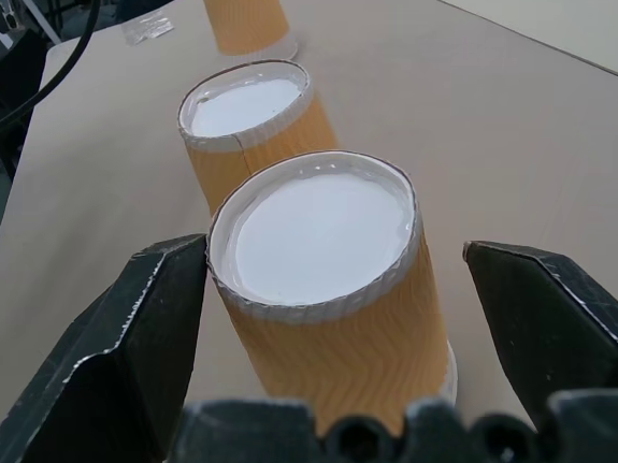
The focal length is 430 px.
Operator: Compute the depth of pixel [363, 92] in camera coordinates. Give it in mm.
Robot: 297
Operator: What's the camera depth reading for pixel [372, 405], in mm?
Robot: 94
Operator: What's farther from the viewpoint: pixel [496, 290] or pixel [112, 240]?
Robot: pixel [112, 240]
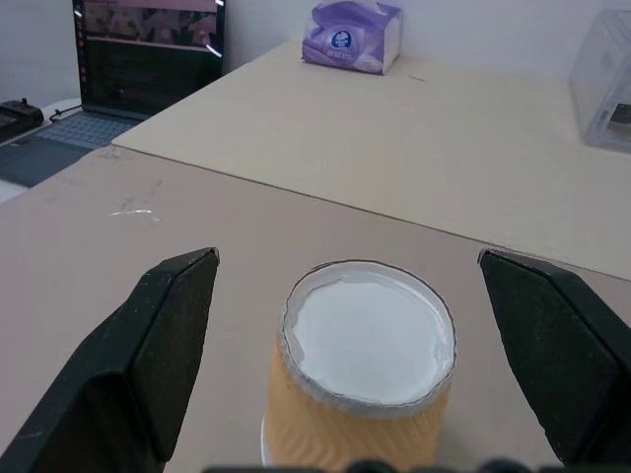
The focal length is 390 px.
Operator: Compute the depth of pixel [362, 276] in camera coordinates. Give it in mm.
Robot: 126
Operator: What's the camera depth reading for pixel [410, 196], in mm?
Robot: 312
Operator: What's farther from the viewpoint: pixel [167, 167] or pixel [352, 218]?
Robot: pixel [167, 167]
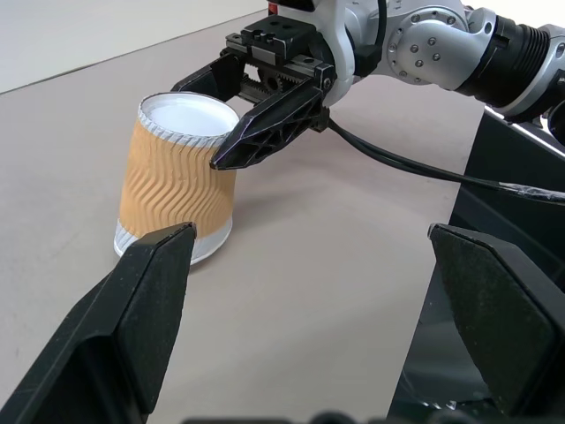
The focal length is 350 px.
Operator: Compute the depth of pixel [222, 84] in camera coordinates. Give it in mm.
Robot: 228
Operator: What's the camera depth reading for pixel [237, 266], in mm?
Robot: 234
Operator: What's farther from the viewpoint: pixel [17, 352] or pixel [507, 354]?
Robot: pixel [17, 352]
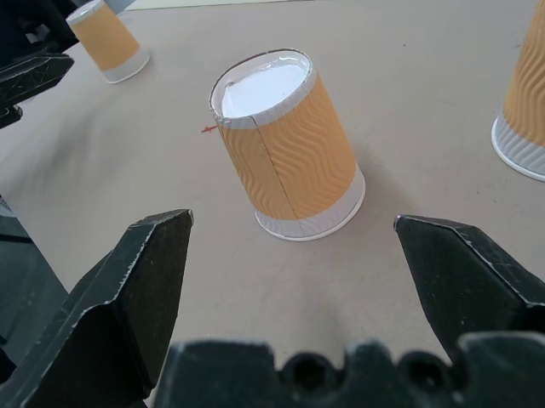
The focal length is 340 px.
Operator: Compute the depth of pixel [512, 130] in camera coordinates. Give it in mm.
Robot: 180
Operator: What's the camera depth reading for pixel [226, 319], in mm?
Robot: 186
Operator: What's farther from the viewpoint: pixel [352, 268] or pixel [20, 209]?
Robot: pixel [20, 209]
